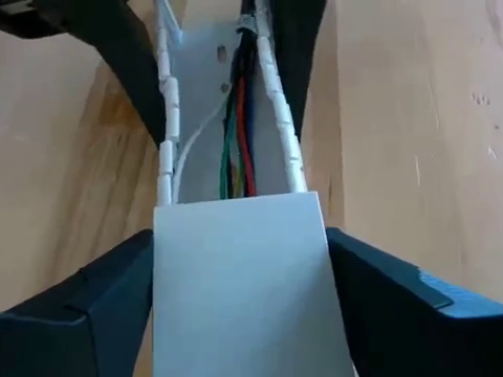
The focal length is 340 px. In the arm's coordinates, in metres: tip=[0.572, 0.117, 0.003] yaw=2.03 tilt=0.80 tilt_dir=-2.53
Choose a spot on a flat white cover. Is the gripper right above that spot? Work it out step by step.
Flat white cover: at (238, 274)
Spot straight below the gripper: (248, 246)
Error right in the image ≈ -0.002 m
Error up in the image ≈ -0.013 m
Image right, in the arm's axes = (cos(yaw), sin(yaw)) = (cos(2.03), sin(2.03)) = (-0.443, 0.896)
Image up, in the arm's axes = (-sin(yaw), cos(yaw)) = (-0.896, -0.443)
Move = error right × image right + error up × image up = -0.002 × (-0.443, 0.896) + (-0.013) × (-0.896, -0.443) = (0.013, 0.004) m
Goal = tip + move = (0.572, 0.117) + (0.013, 0.004) = (0.585, 0.121) m
Distance to move = √(0.013² + 0.004²) = 0.014 m
Lined up (within 0.02 m)? 0.014 < 0.02, so yes
